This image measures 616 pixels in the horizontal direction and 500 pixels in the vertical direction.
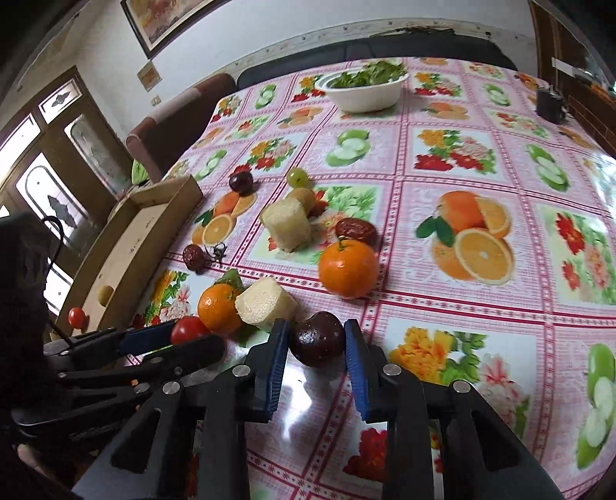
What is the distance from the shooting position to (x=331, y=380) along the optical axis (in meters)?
0.12

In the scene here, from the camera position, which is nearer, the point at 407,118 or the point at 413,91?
the point at 407,118

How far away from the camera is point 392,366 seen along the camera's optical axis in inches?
3.10

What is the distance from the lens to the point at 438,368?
0.347 feet

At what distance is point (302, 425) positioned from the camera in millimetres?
108

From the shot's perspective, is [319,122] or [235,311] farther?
[319,122]

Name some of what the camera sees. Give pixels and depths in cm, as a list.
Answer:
- dark plum [317, 339]: 11.0 cm

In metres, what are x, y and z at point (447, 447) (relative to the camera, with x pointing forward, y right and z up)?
(0.046, 0.039, -0.054)

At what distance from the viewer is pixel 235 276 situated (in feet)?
0.55

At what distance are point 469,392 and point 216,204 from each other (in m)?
0.30

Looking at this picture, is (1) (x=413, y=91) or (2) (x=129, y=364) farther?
(1) (x=413, y=91)

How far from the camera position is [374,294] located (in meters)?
0.14

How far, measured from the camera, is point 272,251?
19.3 cm

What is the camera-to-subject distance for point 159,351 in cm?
10.4

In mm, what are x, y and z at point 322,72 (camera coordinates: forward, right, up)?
(395, 17, 425)

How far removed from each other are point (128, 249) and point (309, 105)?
0.40 metres

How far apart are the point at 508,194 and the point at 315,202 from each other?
17.7cm

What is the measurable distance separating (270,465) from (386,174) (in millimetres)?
246
